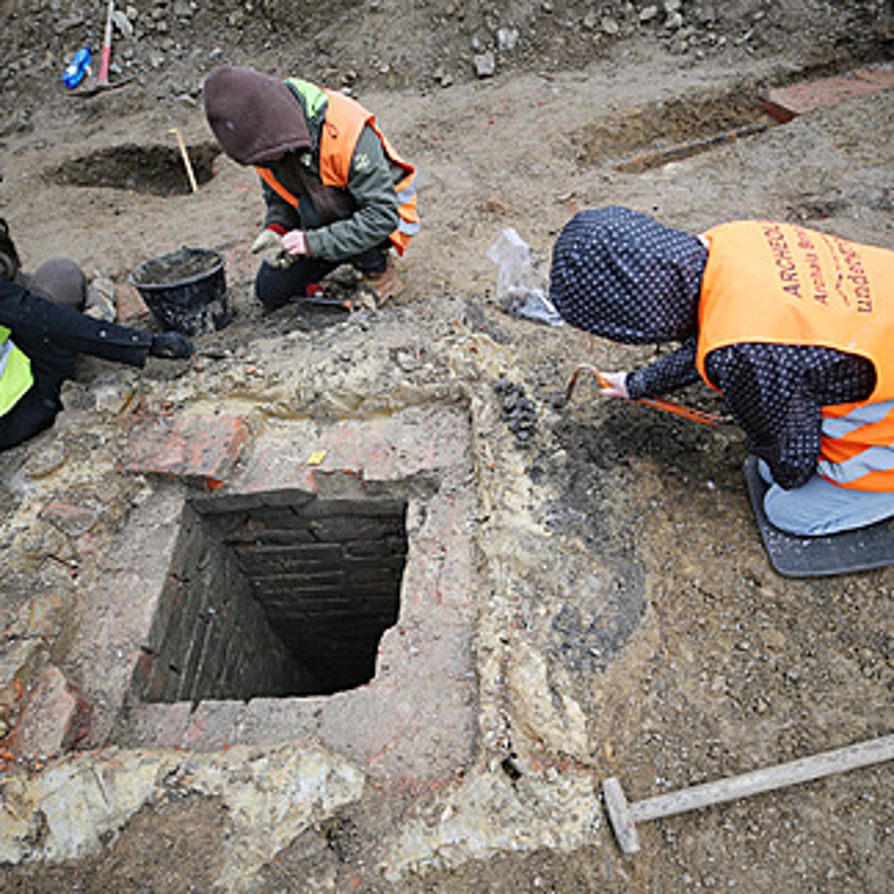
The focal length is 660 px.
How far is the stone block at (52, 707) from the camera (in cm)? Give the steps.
Edge pixels: (48, 666), (48, 758)
Actual size ≈ 27.8 cm
Apparent size = 758 - 666 = 92 px
Depth = focal length * actual size / apparent size = 660 * 27.8 / 92 = 199.4 cm
